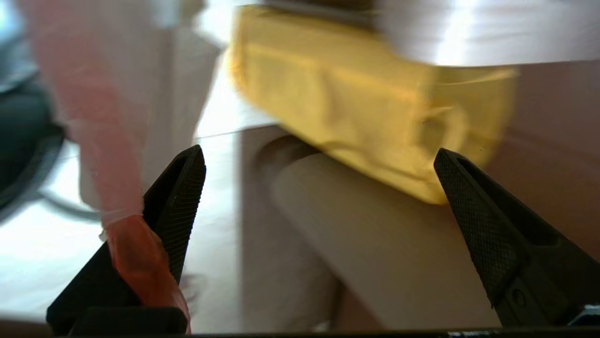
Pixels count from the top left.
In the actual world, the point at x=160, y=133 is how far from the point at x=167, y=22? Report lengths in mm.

Looks like 176 mm.

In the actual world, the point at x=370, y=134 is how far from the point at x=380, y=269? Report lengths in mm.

Looks like 182 mm.

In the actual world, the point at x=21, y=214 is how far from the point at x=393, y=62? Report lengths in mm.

Looks like 606 mm.

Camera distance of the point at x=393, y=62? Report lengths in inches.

Around 12.0 in.

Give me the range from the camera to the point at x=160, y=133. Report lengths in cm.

It's about 51.9 cm away.

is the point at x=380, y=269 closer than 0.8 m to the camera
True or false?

True.

